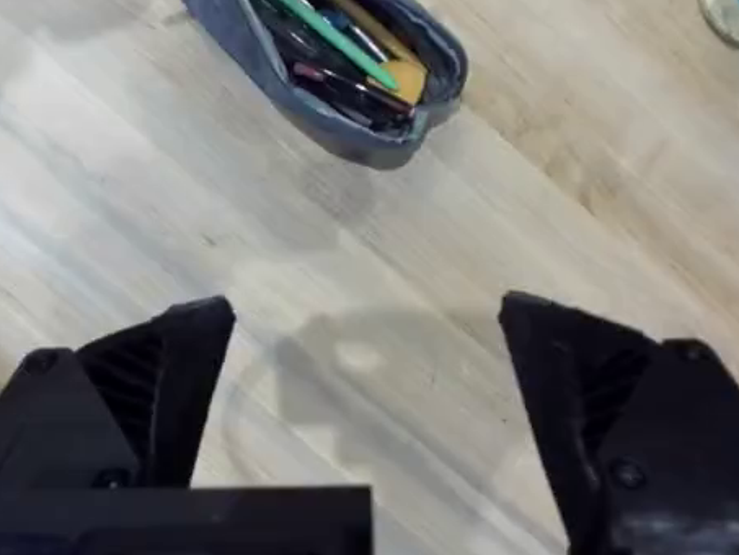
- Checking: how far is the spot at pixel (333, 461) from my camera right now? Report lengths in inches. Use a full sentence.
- In camera coordinates, the spot at pixel (333, 461) has a depth of 18.1 in.
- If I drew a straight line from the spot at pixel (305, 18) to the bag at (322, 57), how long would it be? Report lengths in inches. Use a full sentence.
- The distance of the spot at pixel (305, 18) from the bag at (322, 57) is about 1.1 in.
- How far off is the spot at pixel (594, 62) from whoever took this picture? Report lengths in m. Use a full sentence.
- The estimated depth of the spot at pixel (594, 62) from the camera is 0.476 m.
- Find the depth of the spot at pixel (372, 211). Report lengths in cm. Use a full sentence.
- The distance between the lens and the spot at pixel (372, 211) is 46.5 cm.
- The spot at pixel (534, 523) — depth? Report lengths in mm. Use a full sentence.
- The estimated depth of the spot at pixel (534, 523) from the camera is 468 mm.
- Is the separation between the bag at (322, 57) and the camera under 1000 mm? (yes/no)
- yes
